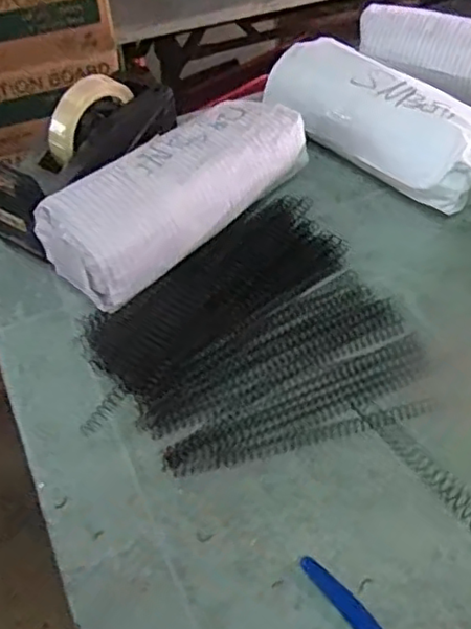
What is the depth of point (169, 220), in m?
0.619
